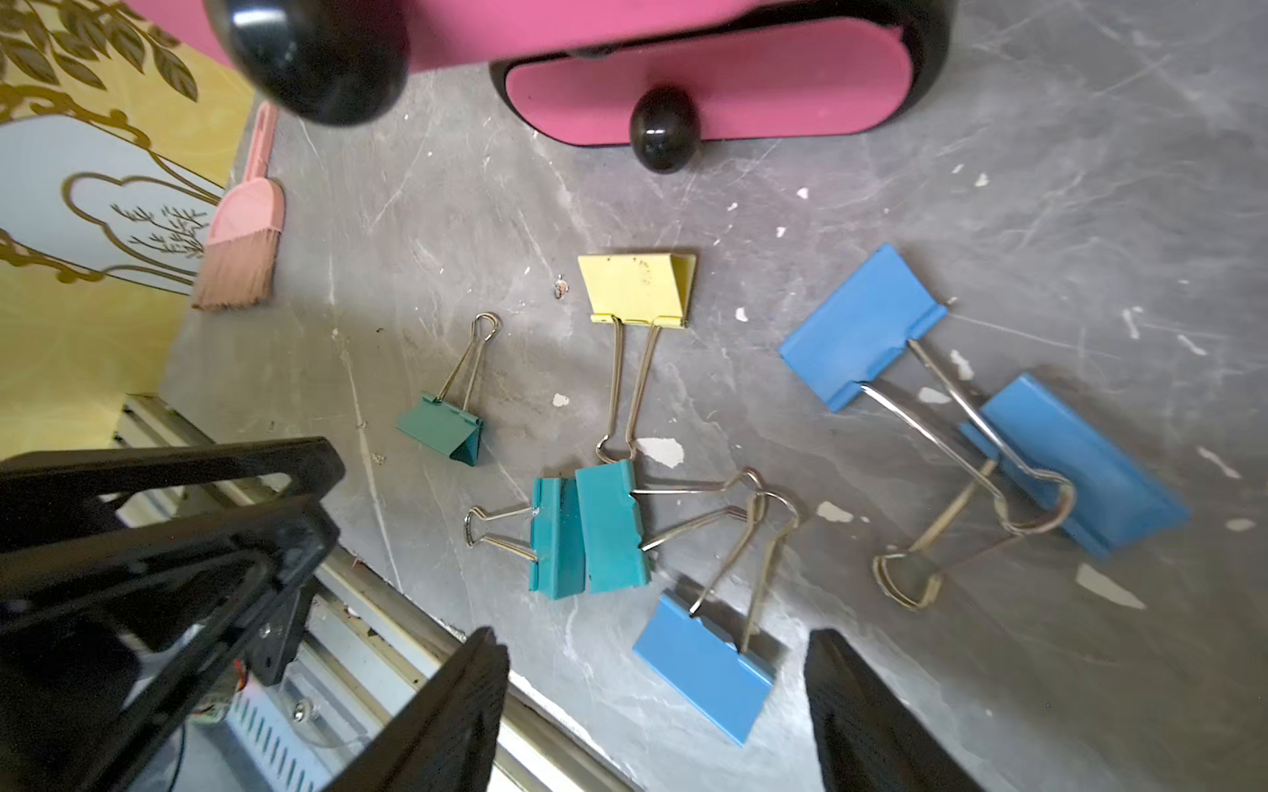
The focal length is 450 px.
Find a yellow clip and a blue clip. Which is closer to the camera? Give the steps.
Yellow clip: pixel (636, 284), depth ≈ 20.6 cm
Blue clip: pixel (882, 311), depth ≈ 16.2 cm
Comparison: 16.2 < 20.6
Answer: blue clip
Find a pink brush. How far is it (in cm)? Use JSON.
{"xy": [235, 276], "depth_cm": 40.3}
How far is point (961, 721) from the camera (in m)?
0.15
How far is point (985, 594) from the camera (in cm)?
15.0
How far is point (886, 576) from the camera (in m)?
0.16
